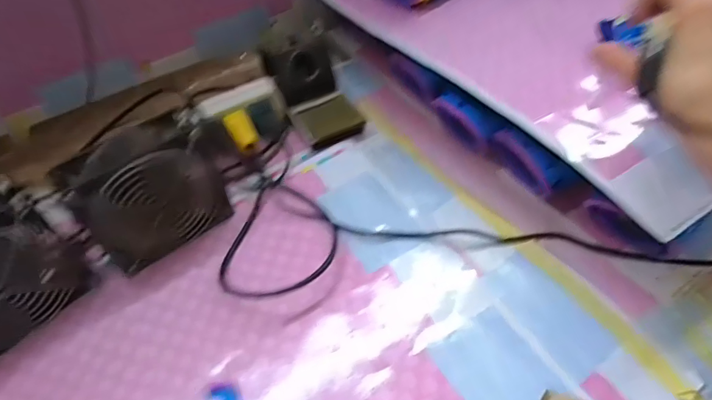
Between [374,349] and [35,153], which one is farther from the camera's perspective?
[35,153]

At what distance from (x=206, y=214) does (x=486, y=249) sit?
0.267 m

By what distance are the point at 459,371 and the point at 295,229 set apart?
7.81 inches

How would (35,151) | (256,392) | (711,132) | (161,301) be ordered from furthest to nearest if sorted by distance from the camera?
1. (35,151)
2. (161,301)
3. (256,392)
4. (711,132)

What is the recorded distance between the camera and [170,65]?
0.588 metres

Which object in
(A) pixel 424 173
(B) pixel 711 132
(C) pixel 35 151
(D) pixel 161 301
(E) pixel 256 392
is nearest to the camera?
(B) pixel 711 132

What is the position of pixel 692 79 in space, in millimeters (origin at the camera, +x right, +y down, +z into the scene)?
(201, -72, 275)

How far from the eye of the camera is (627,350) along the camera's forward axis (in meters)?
0.357

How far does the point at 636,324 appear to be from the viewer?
0.368m

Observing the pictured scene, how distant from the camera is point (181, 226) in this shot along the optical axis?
0.435m

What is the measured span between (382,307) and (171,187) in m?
0.212

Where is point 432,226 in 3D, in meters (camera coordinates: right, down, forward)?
(0.075, 0.026, 0.447)

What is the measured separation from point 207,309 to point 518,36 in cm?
42.0

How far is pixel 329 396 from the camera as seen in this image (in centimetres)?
34.9

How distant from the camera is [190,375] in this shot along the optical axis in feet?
1.216

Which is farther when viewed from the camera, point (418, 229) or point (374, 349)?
point (418, 229)

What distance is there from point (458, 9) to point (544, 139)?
23.8cm

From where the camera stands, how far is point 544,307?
38.6 cm

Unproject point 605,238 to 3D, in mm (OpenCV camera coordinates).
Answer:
(228, 35, 422)

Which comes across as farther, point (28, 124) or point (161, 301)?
point (28, 124)

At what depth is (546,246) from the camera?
1.381 feet

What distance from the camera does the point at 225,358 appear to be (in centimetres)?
37.7

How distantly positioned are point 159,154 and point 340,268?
185mm
